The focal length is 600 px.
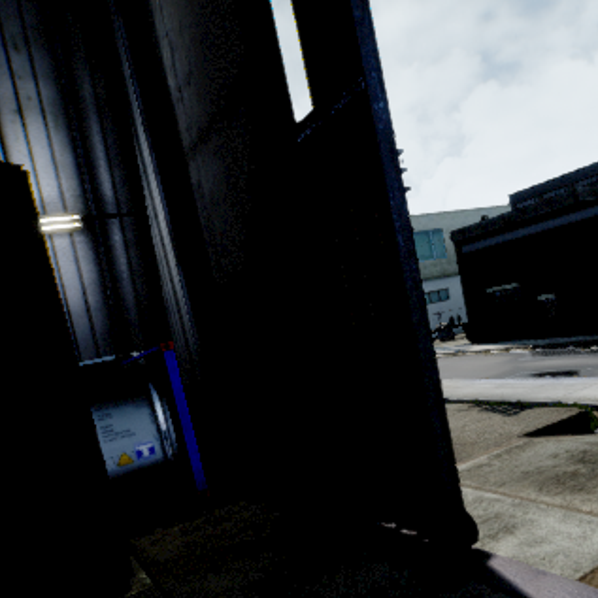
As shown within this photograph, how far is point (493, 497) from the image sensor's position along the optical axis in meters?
7.79

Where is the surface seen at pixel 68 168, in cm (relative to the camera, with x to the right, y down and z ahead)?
(-475, -261, 1422)

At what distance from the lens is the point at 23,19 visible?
44.9 feet

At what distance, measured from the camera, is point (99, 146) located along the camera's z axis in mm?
14446

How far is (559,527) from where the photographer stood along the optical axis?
6.30 m

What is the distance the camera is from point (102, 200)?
14557 mm

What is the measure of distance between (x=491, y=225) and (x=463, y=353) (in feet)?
24.5

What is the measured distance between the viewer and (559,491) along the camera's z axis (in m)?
7.40

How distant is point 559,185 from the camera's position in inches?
1322

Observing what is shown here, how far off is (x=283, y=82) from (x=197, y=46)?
278cm

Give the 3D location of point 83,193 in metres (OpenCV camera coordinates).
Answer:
(-4.52, -2.14, 14.38)

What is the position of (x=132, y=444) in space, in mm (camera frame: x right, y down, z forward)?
(-2963, 2723, 11272)

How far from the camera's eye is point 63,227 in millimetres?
13817

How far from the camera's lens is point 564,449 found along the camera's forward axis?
9160mm
